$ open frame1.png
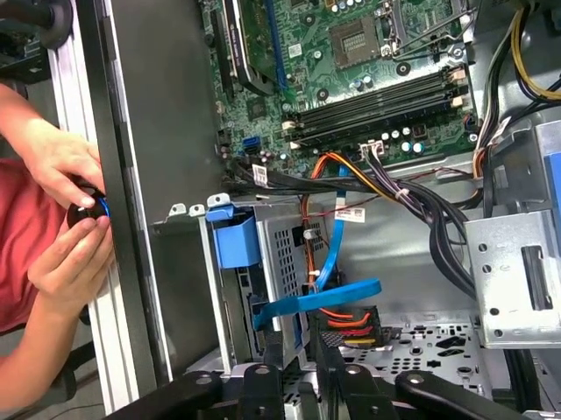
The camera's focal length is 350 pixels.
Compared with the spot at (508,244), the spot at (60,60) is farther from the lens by 363 mm.
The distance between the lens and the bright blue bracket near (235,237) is 221 mm.
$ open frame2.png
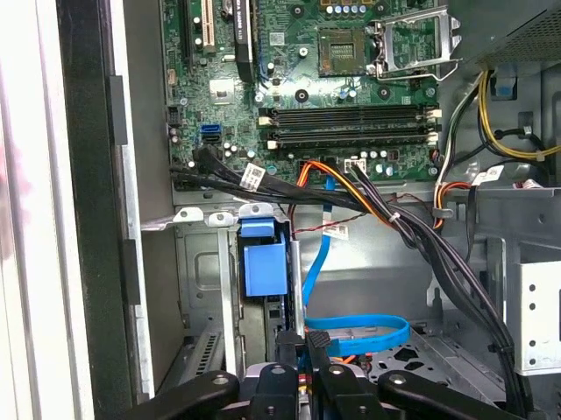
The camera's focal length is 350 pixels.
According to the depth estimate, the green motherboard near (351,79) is 313 mm from the camera.
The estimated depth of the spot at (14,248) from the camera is 329 mm.
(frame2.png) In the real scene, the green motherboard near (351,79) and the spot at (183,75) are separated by 150 mm, point to point.
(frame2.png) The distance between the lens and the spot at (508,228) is 235 mm.
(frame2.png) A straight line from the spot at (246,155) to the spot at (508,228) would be 209 mm long.
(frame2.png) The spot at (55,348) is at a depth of 336 mm.
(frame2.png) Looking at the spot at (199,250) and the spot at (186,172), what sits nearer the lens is the spot at (186,172).
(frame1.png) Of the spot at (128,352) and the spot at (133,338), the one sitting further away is the spot at (128,352).
